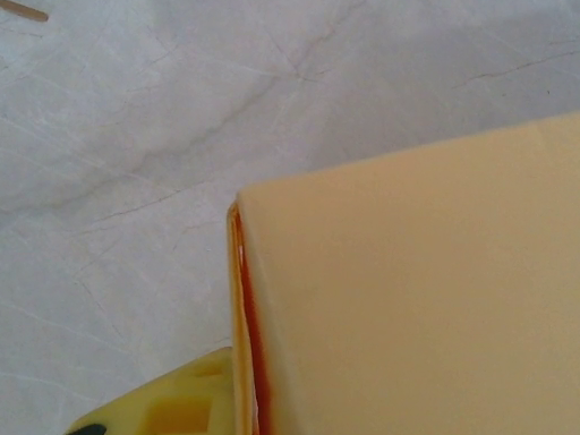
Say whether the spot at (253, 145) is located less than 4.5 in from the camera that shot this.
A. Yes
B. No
B

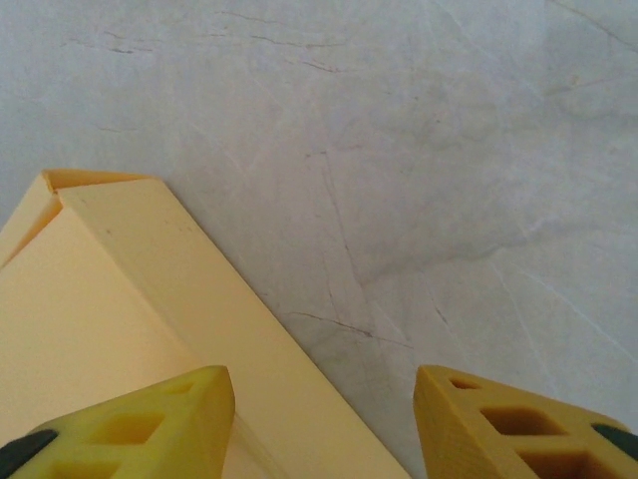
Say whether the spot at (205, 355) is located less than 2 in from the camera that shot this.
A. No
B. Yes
A

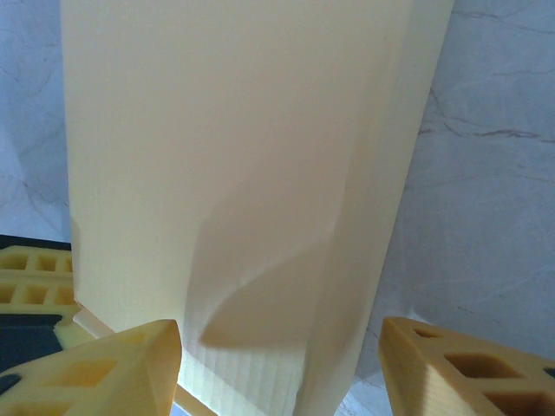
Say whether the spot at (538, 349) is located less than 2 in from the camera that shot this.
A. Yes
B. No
B

